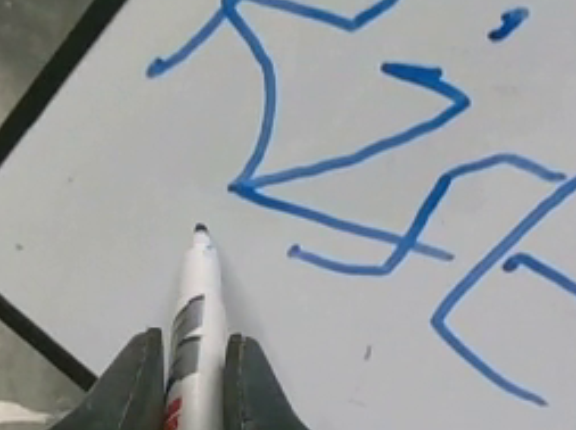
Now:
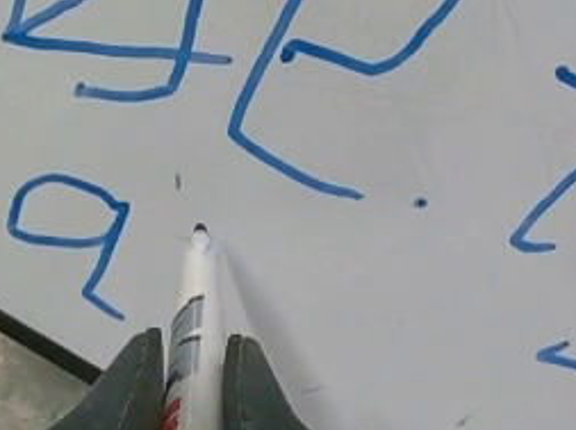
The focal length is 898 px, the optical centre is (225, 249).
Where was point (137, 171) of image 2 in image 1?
[329, 335]
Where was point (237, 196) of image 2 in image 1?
[426, 382]
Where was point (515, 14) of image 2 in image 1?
out of view
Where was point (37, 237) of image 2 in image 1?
hidden
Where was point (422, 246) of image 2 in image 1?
out of view
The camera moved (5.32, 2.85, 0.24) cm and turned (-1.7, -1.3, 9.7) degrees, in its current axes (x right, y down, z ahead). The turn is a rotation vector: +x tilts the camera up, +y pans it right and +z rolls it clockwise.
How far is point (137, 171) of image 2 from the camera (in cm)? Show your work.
Same point in image 1: (329, 335)
Lens distortion: small
With the camera's turn undone = (329, 335) rotated by (1.7, 1.3, -9.7) degrees = (360, 288)
Disparity in x = 360 - 137 = 223 px
Pixels from centre = 360 - 225 = 135 px
Depth = (focal length * move right - pixels from centre * move ahead) / disparity = (898 * 5.32 - 135 * 0.24) / 223 = (4777.36 - 32.4) / 223 = 4744.96 / 223 = 21.3 cm
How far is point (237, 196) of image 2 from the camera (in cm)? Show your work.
Same point in image 1: (426, 382)
Lens distortion: small
With the camera's turn undone = (426, 382) rotated by (1.7, 1.3, -9.7) degrees = (464, 318)
Disparity in x = 464 - 237 = 227 px
Pixels from centre = 464 - 225 = 239 px
Depth = (focal length * move right - pixels from centre * move ahead) / disparity = (898 * 5.32 - 239 * 0.24) / 227 = (4777.36 - 57.36) / 227 = 4720 / 227 = 20.8 cm
